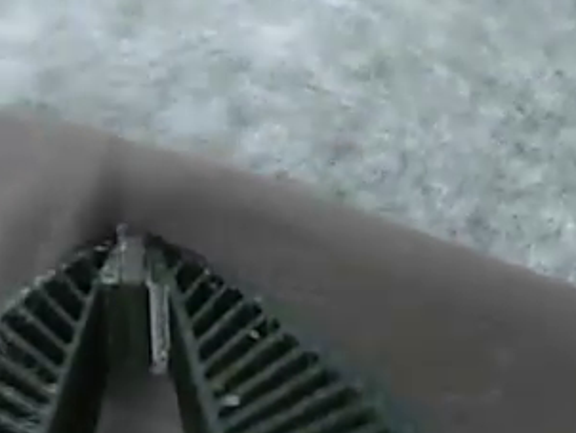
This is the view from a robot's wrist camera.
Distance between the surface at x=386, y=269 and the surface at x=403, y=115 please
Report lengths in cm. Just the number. 2.3
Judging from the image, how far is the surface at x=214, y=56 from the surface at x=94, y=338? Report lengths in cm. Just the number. 4.3
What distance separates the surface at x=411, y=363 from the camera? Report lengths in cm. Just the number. 13.4
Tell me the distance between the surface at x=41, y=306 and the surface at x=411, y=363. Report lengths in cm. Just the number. 5.6
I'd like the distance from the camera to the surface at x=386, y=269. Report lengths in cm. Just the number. 13.0
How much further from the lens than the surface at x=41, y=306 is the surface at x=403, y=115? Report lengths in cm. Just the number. 2.0
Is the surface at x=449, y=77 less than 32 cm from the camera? Yes.
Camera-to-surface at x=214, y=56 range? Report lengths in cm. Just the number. 12.3
